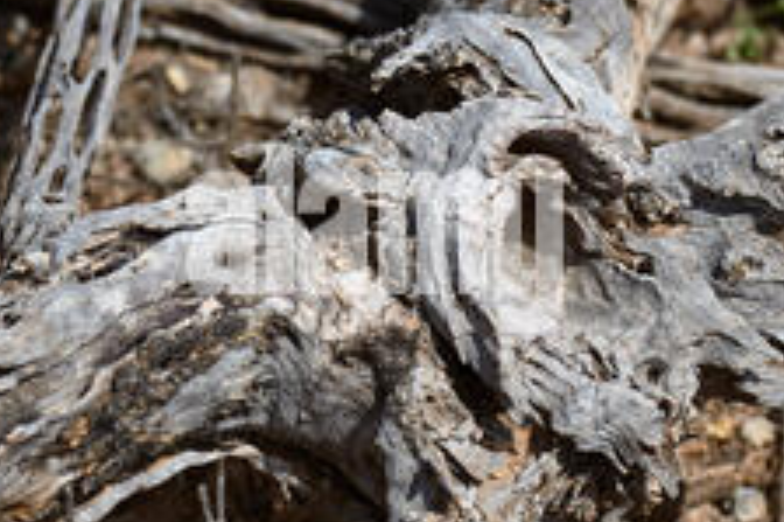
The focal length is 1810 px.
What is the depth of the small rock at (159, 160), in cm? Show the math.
Opposite edges: (131, 162), (194, 162)
Real size ≈ 14.6 cm
Size in pixels = 194 − 131 = 63 px
Depth = focal length × real size ÷ size in pixels = 1810 × 14.6 ÷ 63 = 419.5 cm
